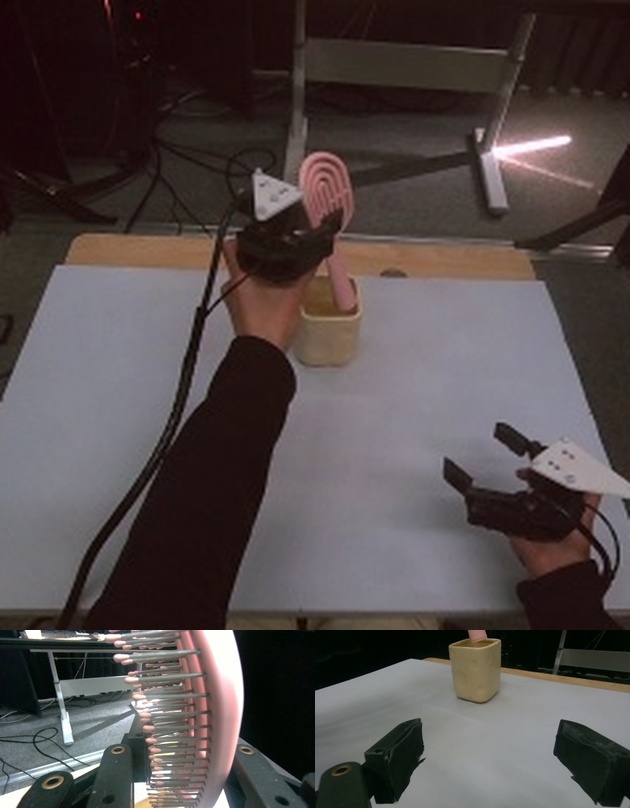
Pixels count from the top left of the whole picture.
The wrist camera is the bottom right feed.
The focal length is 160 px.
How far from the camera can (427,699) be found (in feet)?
1.220

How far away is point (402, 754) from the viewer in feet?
0.228

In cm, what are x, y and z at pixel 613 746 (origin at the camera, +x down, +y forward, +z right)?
(1.1, 6.3, 5.5)

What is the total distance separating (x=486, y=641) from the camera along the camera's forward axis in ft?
1.085

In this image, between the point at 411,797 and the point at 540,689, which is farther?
the point at 540,689

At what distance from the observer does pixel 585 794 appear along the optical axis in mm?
171

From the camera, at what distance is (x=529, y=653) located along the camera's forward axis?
5.314ft

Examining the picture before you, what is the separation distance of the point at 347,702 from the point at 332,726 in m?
0.100

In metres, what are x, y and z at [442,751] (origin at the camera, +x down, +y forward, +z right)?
(0.048, 0.237, -0.044)

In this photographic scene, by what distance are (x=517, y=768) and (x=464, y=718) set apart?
0.136 metres

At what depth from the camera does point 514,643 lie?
173.0cm

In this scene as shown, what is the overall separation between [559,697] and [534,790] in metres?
0.229

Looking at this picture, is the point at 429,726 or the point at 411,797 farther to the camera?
the point at 429,726

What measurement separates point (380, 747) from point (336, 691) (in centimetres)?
53.2

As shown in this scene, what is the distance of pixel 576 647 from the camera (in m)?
1.612

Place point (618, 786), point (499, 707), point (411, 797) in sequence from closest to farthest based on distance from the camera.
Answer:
point (618, 786) < point (411, 797) < point (499, 707)

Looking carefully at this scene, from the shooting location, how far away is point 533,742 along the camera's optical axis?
23.8 cm
